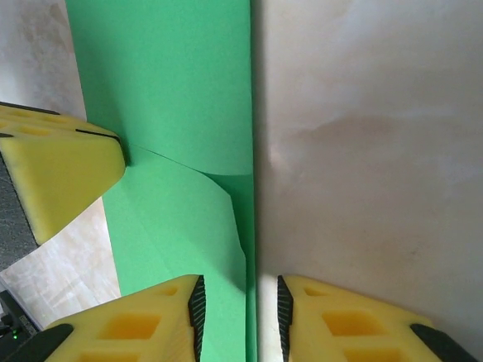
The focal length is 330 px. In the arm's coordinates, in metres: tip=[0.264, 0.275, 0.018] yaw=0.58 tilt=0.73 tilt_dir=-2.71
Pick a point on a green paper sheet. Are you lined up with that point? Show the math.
Green paper sheet: at (161, 33)
Spot straight below the gripper: (256, 278)
Gap right in the image ≈ -0.036 m
Gap up in the image ≈ 0.069 m
Image right, in the arm's axes = (cos(yaw), sin(yaw)) = (cos(0.58), sin(0.58)) = (0.836, 0.548)
Image up, in the arm's axes = (-sin(yaw), cos(yaw)) = (-0.548, 0.836)
Move = gap right · image right + gap up · image up = -0.036 · (0.836, 0.548) + 0.069 · (-0.548, 0.836) = (-0.068, 0.038) m
New position = tip + move = (0.264, 0.275) + (-0.068, 0.038) = (0.196, 0.313) m
Length of the move = √((-0.068)² + 0.038²) = 0.078 m
Lined up (within 0.02 m)? 0.078 ≥ 0.02, so no
